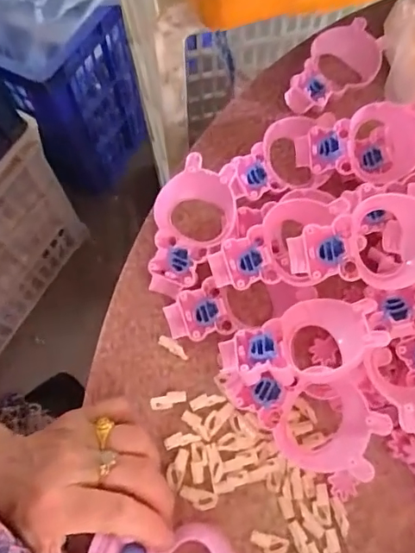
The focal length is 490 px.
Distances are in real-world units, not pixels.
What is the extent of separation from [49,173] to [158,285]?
2.144 feet

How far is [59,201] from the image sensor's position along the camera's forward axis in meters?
1.008

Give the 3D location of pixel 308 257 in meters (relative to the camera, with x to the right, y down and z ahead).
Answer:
(0.066, -0.012, 0.313)

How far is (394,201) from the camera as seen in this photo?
0.991 ft

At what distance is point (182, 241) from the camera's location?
1.194ft

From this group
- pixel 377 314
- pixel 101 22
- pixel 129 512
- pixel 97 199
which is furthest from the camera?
pixel 97 199

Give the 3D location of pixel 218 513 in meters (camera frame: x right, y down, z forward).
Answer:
(0.008, 0.154, 0.324)

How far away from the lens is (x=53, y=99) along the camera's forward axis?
3.028ft

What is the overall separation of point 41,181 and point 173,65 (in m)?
0.609

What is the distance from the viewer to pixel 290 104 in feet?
1.313

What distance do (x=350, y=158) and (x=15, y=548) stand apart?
33.1 centimetres

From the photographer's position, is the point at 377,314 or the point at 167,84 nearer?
the point at 377,314

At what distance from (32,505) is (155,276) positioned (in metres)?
0.159

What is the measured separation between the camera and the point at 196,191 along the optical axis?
0.365m

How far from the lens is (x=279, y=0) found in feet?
0.970

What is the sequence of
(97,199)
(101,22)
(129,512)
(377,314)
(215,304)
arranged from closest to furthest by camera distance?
(129,512) < (377,314) < (215,304) < (101,22) < (97,199)

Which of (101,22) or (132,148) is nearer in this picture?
(101,22)

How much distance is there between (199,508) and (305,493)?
0.070m

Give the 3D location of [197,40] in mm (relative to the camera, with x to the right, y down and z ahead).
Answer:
(-19, -437, 883)

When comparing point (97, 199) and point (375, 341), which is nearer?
point (375, 341)

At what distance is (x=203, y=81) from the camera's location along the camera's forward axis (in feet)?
3.327

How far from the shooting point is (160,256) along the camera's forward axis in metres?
0.361

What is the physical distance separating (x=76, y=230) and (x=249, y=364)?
917mm
